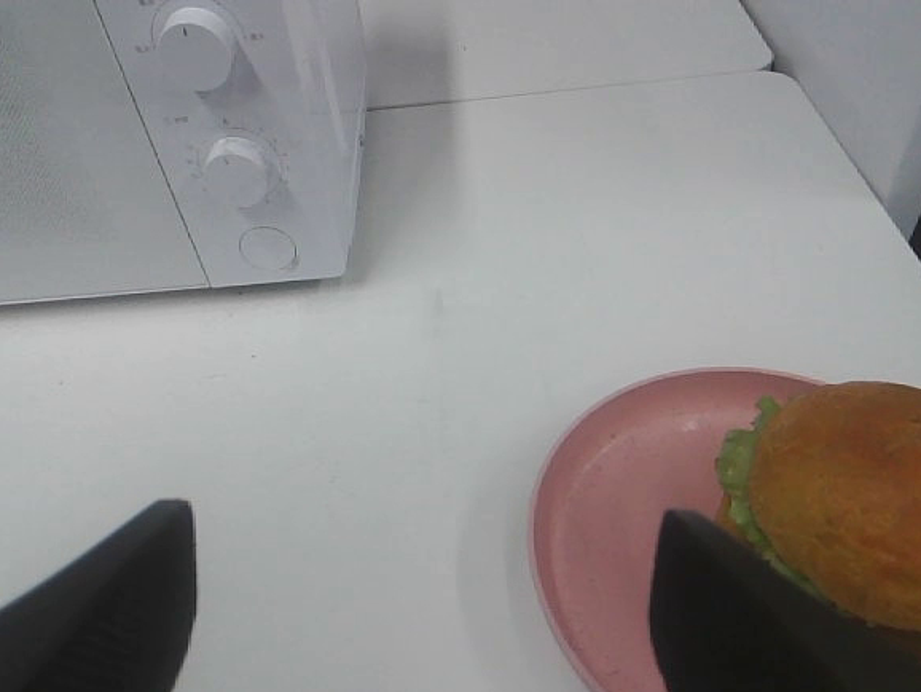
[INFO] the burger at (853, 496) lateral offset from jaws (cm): right: 13.9
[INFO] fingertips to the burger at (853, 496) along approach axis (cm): 12.2
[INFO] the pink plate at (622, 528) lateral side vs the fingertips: right
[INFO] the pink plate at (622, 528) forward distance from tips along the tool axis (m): 0.238
